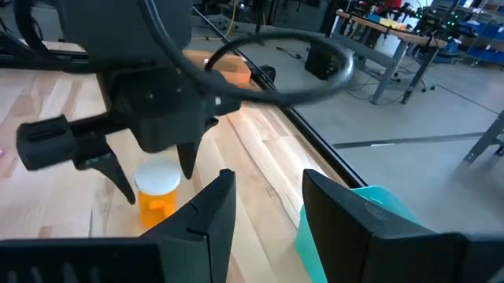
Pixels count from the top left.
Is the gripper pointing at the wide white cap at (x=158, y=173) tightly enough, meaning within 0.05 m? no
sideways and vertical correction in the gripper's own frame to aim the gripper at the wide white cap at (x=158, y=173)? left by 0.105 m; down by 0.070 m
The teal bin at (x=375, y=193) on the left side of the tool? no
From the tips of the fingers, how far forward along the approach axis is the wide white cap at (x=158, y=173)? 0.138 m
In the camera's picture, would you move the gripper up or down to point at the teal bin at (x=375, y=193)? down
